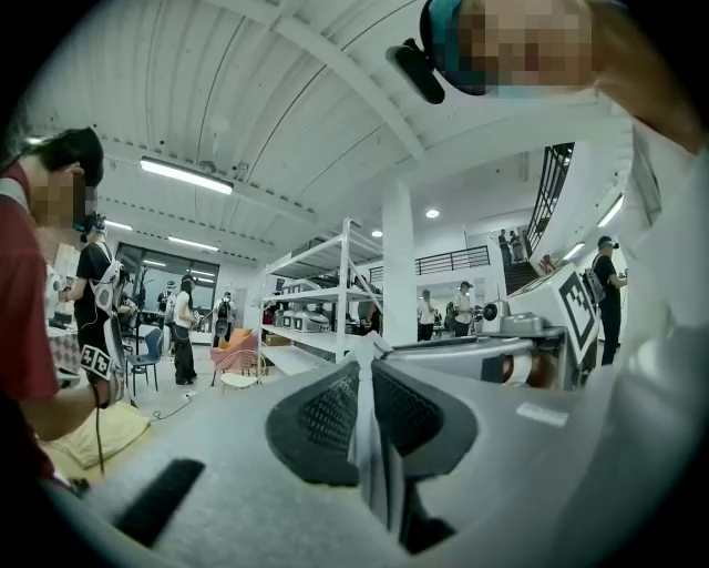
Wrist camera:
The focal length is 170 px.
**Question:** What's the distance from my viewpoint to point (331,344)?
**Answer:** 1.23 m

**Question:** What's the distance from my viewpoint to point (265,247)?
**Answer:** 3.94 m

**Question:** What's the distance from my viewpoint to point (208,247)?
**Answer:** 3.15 m

**Question:** What's the distance from my viewpoint to point (330,194)?
**Answer:** 2.24 m

**Question:** What's the distance from my viewpoint to point (268,314)?
**Answer:** 5.05 m

**Question:** What's the distance from my viewpoint to point (300,129)?
**Answer:** 1.24 m

**Question:** What is the true 3D distance from point (336,266) to point (265,247)?
**Answer:** 2.84 m

**Question:** From the camera, how far is point (336,266)?
**Answer:** 2.17 m

